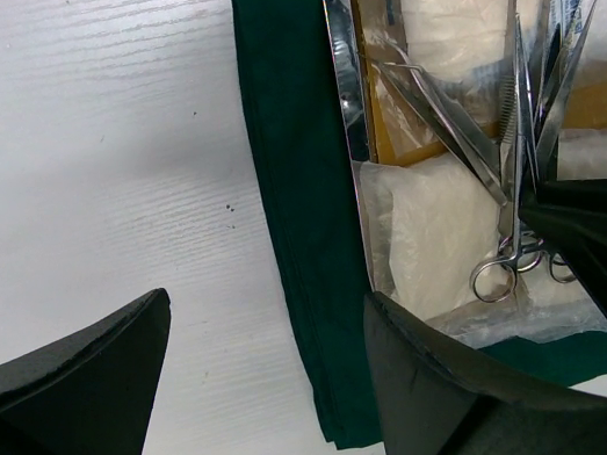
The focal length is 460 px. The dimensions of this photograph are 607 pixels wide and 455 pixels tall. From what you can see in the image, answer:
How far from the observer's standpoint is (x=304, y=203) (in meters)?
0.243

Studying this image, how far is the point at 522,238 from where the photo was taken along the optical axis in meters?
0.265

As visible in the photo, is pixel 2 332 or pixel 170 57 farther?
pixel 2 332

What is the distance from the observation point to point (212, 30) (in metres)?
0.212

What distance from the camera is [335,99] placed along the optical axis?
223mm

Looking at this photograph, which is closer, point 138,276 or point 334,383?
point 138,276

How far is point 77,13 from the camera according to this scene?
199mm

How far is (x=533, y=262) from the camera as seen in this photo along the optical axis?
0.271 meters

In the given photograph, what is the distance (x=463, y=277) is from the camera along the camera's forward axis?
263 millimetres

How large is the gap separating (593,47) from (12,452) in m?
0.278

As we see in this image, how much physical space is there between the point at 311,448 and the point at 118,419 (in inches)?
9.86

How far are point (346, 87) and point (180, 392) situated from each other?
20.5 cm

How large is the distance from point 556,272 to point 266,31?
0.212 m

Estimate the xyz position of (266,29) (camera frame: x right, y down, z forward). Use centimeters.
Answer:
(-1.7, -8.9, 20.8)

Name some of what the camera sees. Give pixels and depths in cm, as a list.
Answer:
- green drape (286,196): 24.1 cm

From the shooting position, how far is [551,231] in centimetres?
23.3

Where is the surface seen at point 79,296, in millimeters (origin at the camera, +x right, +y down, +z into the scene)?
(-124, 38, 245)
